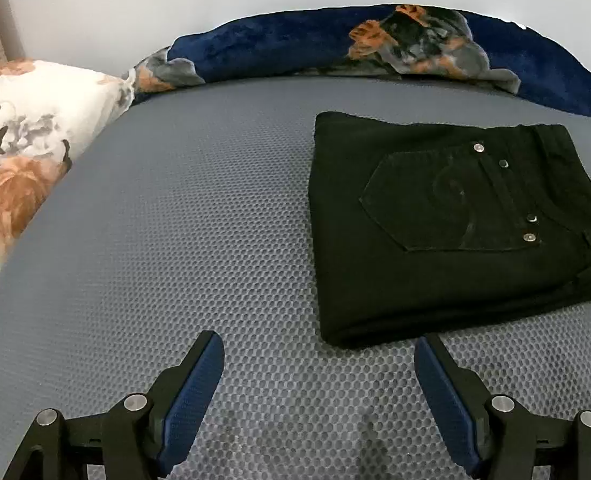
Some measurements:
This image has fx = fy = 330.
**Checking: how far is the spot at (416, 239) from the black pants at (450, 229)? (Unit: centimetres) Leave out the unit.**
2.6

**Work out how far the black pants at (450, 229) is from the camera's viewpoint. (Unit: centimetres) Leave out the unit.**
20.6

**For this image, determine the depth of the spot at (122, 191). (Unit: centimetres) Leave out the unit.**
33.4

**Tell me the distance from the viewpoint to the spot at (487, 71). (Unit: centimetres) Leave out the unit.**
39.8

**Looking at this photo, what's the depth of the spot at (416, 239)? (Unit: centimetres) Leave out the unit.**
20.6

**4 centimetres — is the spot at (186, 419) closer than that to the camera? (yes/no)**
No.

